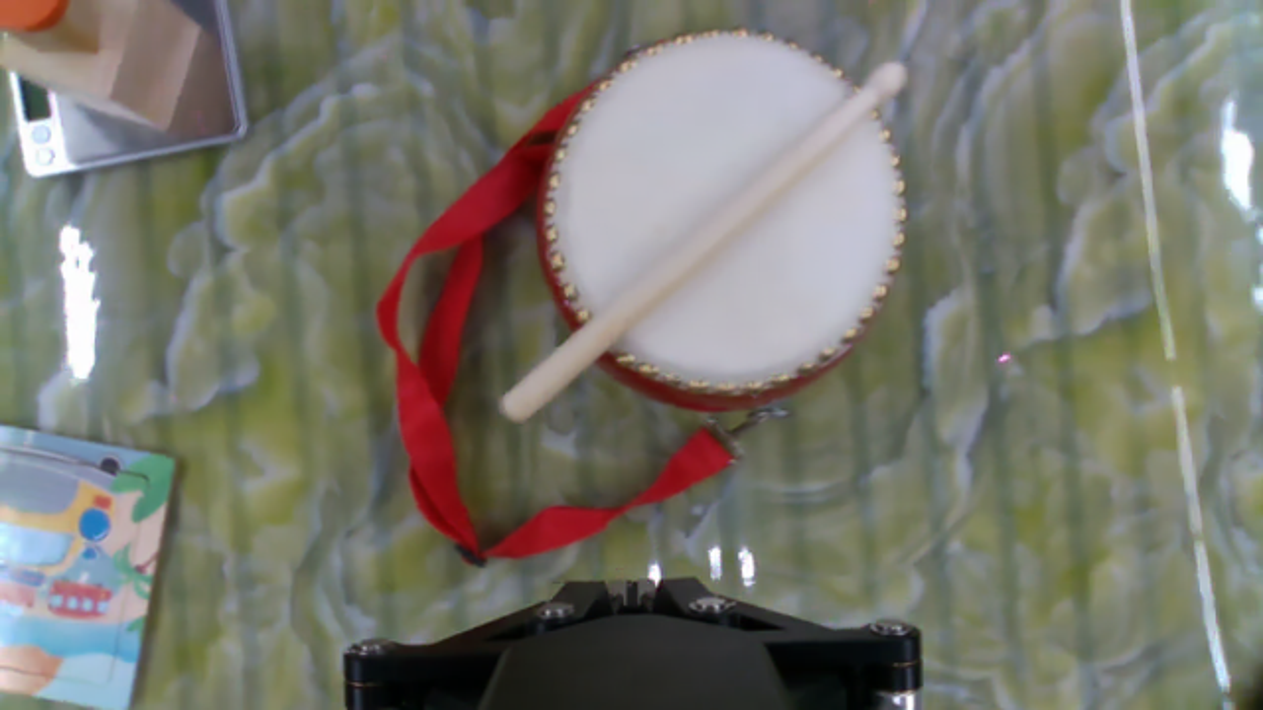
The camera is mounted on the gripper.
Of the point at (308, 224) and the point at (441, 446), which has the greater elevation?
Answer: the point at (441, 446)
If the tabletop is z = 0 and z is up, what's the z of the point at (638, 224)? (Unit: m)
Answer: 0.111 m
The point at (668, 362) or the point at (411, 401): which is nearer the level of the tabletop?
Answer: the point at (411, 401)
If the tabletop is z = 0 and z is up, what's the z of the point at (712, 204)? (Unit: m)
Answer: 0.112 m
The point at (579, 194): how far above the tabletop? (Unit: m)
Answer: 0.109 m
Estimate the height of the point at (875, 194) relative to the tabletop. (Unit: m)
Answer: 0.108 m
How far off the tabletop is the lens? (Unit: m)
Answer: 0.509 m
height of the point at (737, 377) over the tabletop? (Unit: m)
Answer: 0.107 m
